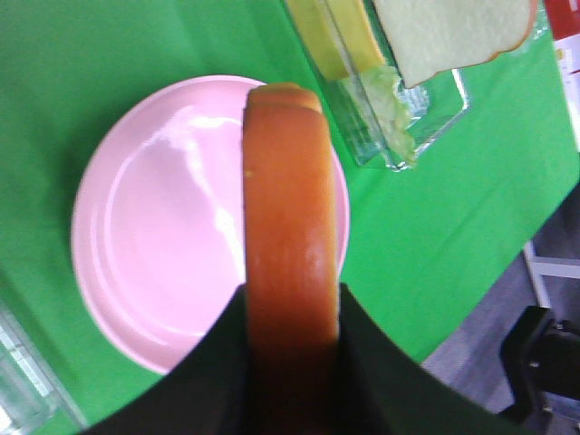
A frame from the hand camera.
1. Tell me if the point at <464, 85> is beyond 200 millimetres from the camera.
yes
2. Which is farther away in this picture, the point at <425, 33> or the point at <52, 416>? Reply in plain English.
Between the point at <425, 33> and the point at <52, 416>, the one lying at greater depth is the point at <425, 33>.
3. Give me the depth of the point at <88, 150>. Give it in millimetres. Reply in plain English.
The point at <88, 150> is at a depth of 286 millimetres.
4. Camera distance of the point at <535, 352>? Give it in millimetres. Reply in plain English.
Measured from the camera, the point at <535, 352> is 535 millimetres away.
